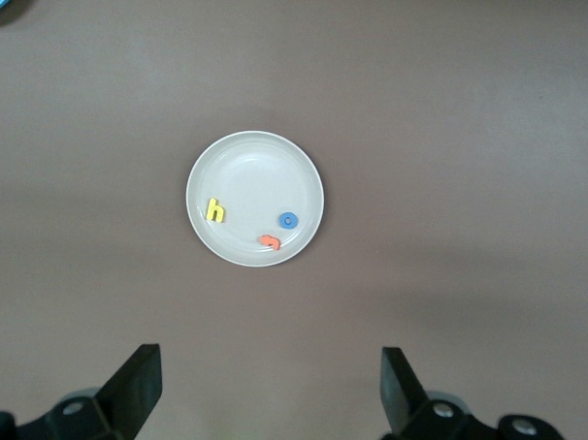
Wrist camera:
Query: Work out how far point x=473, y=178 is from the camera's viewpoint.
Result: 21.4 inches
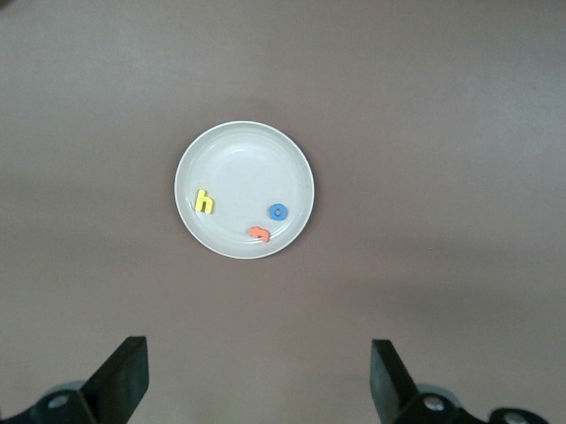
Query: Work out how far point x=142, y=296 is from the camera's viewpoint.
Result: 24.0 inches
